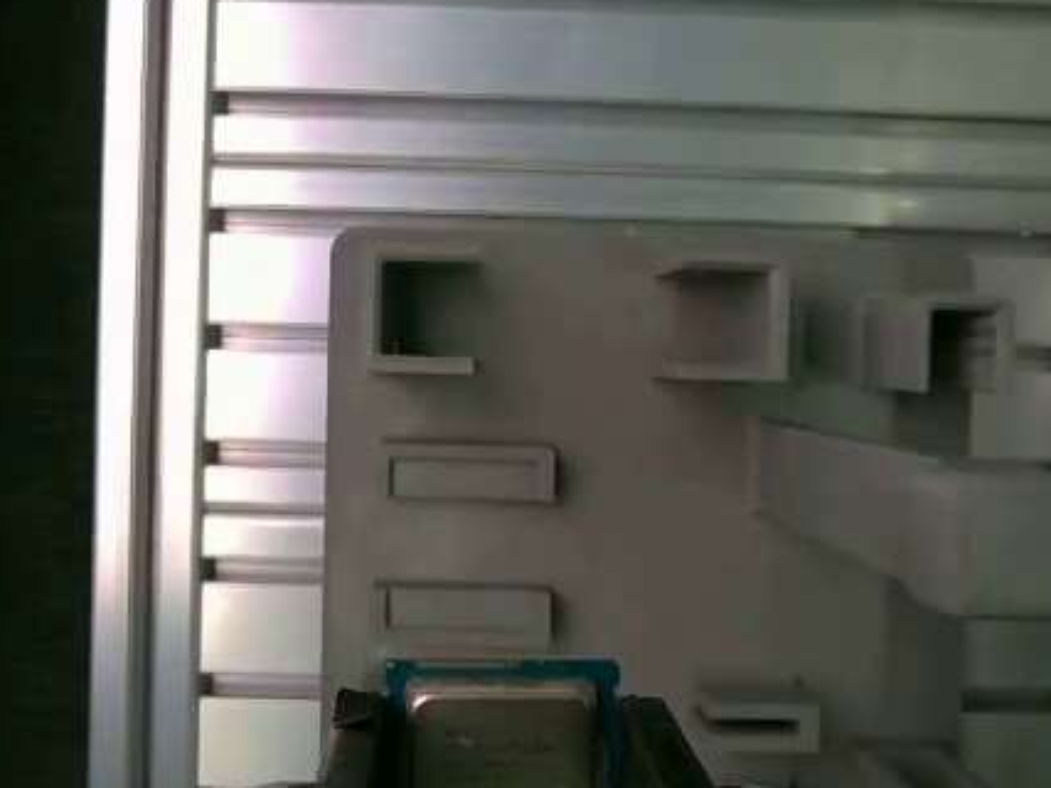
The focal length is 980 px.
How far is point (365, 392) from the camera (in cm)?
32.7
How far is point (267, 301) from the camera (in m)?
0.335
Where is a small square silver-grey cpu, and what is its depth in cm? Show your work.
Pixel: (503, 754)
Edge pixels: (412, 781), (594, 784)
Size in pixels = √((594 - 412)² + (784 - 781)²) = 182 px
True size ≈ 2.8 cm
Depth = focal length × true size / size in pixels = 980 × 2.8 / 182 = 15.1 cm
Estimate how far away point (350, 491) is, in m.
0.326
